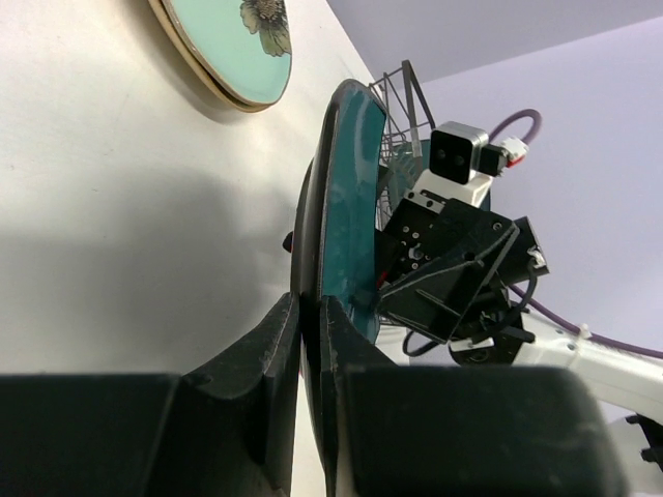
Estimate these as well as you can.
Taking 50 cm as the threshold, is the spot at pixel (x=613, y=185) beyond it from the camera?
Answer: yes
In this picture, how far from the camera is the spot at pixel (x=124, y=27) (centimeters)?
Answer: 25.5 cm
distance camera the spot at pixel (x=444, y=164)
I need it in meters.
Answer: 0.333 m
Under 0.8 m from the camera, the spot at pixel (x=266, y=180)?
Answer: yes
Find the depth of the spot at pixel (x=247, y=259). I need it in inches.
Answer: 13.7 in
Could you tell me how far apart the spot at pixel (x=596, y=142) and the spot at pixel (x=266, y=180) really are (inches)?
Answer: 28.9 in
